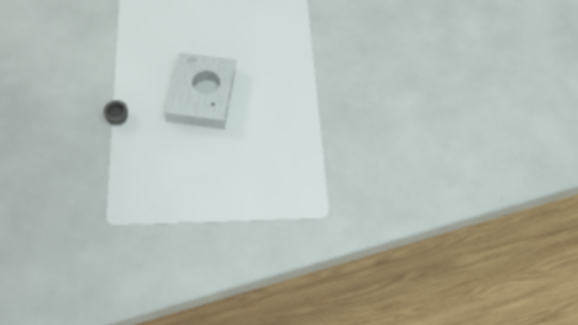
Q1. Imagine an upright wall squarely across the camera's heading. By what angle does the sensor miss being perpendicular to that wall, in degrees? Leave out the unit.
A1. 28

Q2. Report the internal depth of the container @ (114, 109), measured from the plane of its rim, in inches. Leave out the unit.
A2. 0.5

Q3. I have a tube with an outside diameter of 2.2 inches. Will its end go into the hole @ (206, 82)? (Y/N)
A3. N.

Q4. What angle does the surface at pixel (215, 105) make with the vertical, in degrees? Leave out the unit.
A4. 90

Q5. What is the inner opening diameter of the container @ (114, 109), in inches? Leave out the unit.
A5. 0.9

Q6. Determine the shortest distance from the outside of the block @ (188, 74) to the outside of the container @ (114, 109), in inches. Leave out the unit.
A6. 2.0

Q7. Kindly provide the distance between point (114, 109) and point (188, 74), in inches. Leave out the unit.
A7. 4.2

